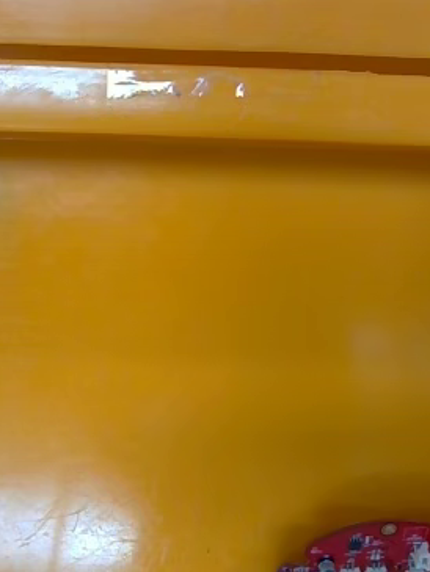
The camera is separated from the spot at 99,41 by 0.143 m.
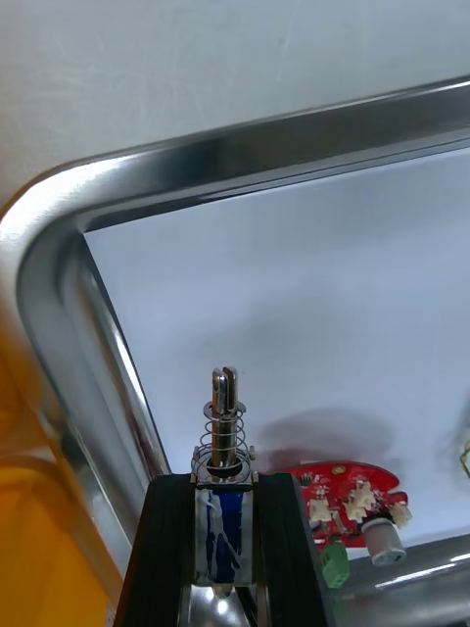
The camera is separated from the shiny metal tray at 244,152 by 0.096 m.
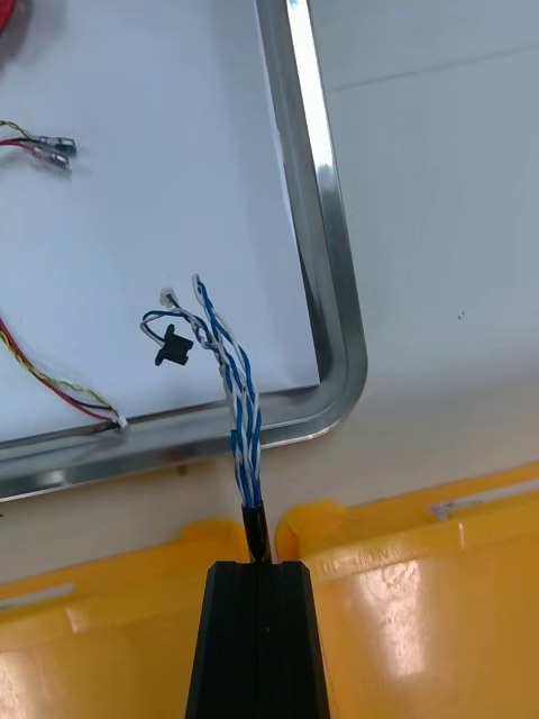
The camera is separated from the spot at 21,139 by 0.232 m.
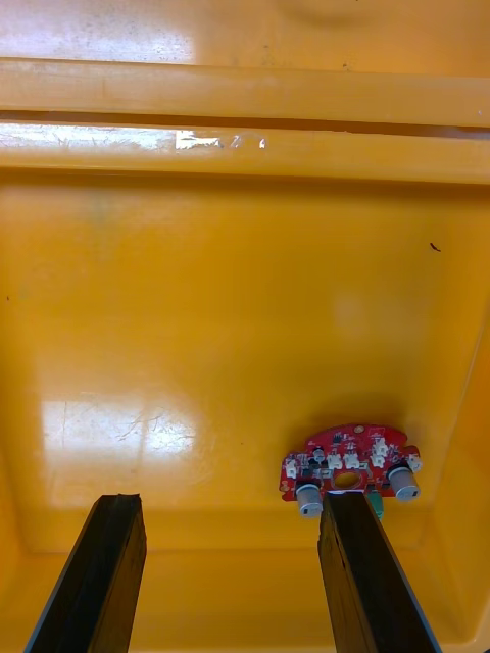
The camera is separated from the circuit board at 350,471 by 0.259 m.
